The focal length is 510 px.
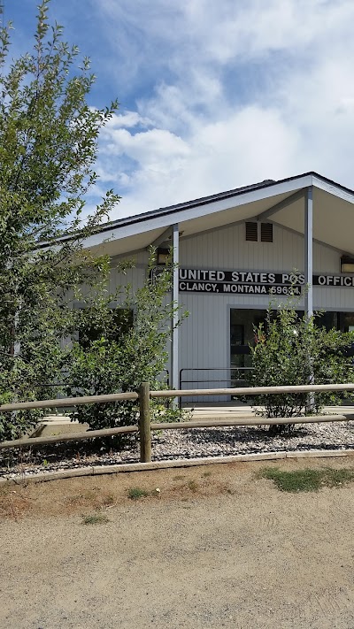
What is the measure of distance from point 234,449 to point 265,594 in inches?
129

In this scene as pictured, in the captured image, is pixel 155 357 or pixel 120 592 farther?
pixel 155 357

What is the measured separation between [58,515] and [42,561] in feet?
2.83

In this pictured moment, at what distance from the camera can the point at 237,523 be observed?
4.51 metres

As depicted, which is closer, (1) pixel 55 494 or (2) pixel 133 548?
(2) pixel 133 548

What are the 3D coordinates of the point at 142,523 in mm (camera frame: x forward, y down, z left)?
(4520, 1856, 303)

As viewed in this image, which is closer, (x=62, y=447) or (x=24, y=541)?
(x=24, y=541)

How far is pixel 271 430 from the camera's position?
7.56m

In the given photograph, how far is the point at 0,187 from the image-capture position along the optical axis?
200 inches

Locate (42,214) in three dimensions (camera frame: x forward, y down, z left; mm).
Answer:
(5762, -1133, 1519)

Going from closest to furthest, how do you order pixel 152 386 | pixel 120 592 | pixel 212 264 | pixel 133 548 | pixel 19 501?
pixel 120 592 < pixel 133 548 < pixel 19 501 < pixel 152 386 < pixel 212 264

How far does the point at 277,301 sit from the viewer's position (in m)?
12.8

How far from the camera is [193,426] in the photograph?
20.6 feet

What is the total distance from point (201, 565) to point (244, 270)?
945cm

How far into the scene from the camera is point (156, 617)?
10.2 feet

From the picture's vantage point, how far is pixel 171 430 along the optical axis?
7906 millimetres

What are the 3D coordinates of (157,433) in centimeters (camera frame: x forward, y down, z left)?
(669, 156, 26)

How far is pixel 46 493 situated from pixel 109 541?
130 cm

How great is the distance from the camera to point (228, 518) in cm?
460

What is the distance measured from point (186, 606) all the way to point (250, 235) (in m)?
10.3

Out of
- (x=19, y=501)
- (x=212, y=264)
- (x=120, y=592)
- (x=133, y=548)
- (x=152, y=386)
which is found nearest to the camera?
(x=120, y=592)

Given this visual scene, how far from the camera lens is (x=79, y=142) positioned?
6082mm

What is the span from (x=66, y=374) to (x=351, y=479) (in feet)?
13.1
